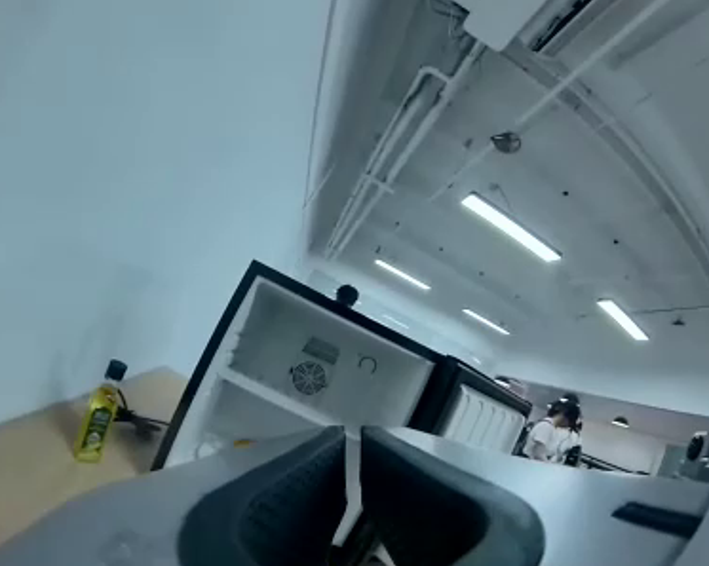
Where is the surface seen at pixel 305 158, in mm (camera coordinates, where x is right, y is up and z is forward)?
(-288, 737, 1603)

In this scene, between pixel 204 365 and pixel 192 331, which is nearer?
pixel 204 365

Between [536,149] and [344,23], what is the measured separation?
7.287 ft

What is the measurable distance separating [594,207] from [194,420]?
140.72 inches

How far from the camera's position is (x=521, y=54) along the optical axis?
143.9cm

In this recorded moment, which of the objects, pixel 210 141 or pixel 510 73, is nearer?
pixel 210 141

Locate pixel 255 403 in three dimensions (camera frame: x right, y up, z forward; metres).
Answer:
(-0.240, -0.295, 0.645)

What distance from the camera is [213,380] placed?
19.27 inches

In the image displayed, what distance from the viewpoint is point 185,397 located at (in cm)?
44.2

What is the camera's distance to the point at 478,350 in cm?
487.9

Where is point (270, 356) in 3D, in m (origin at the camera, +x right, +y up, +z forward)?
(-0.202, -0.177, 0.664)

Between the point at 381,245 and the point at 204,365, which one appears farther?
the point at 381,245

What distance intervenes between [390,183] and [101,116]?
8.242ft

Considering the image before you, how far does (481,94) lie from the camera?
208.7 centimetres

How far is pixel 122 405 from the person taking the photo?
1.721 feet

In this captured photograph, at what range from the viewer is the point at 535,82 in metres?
1.552

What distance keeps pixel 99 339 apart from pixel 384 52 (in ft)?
7.811

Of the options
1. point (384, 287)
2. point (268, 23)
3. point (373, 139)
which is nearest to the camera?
point (268, 23)

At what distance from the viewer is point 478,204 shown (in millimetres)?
2414

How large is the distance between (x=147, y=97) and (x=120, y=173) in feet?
0.457

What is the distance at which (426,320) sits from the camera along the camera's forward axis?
4.770 meters

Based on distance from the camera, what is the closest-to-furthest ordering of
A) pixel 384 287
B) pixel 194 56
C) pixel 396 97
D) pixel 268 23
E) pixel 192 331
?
pixel 194 56, pixel 268 23, pixel 192 331, pixel 396 97, pixel 384 287

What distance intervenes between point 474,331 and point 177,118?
5.139 metres
